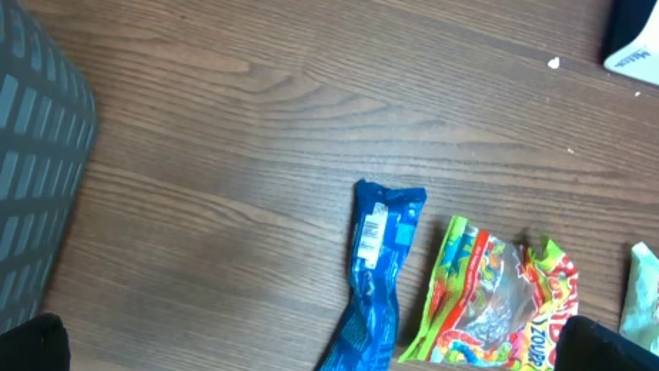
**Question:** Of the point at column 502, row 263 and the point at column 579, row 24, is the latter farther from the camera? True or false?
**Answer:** True

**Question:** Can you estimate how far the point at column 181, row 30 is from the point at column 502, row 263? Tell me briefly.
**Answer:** About 336mm, straight-line.

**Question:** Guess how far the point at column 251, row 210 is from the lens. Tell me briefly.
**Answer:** The depth is 407mm.

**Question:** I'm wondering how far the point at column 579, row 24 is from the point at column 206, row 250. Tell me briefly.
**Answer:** Best guess: 412mm.

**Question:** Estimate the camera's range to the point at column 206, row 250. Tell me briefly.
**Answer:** I'd estimate 401mm.

